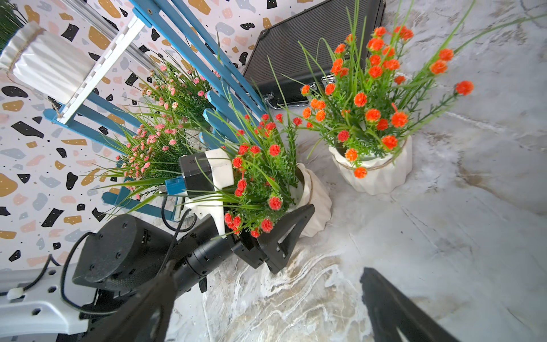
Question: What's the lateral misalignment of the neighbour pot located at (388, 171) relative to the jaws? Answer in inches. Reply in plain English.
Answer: Roughly 5 in right.

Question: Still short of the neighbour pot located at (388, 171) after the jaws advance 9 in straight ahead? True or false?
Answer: False

